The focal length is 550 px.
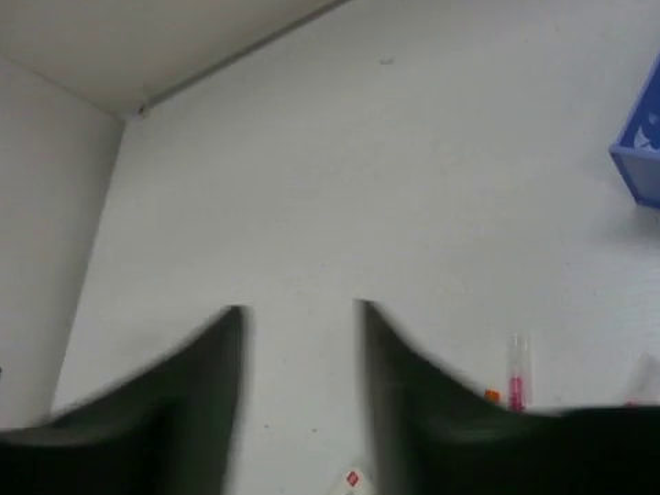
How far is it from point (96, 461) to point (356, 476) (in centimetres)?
37.5

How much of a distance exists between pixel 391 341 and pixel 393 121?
432mm

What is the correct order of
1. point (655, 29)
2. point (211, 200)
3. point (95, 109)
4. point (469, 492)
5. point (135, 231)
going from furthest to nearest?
point (95, 109) → point (135, 231) → point (211, 200) → point (655, 29) → point (469, 492)

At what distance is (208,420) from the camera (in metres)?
0.098

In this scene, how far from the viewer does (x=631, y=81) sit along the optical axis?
388mm

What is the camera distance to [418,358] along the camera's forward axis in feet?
0.333

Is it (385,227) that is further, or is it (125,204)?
(125,204)

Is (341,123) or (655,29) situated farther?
(341,123)

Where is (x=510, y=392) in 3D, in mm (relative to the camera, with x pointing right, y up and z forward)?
(119, -96, 359)

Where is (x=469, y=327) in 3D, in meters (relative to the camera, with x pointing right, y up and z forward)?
(0.101, -0.058, 0.397)

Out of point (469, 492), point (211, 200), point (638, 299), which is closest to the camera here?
point (469, 492)

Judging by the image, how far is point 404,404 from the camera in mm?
80

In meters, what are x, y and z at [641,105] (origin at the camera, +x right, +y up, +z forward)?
(0.176, 0.080, 0.307)

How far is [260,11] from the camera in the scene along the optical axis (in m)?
0.696

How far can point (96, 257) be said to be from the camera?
0.796 metres

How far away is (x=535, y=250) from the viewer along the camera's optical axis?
0.387 metres

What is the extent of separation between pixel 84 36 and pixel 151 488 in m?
0.831

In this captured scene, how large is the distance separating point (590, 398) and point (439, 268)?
0.143m

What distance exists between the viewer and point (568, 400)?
335 millimetres

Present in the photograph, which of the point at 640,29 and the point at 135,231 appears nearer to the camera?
the point at 640,29

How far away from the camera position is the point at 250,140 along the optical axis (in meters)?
0.655

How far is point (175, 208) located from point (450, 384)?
660 mm

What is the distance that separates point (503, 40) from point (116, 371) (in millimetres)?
562
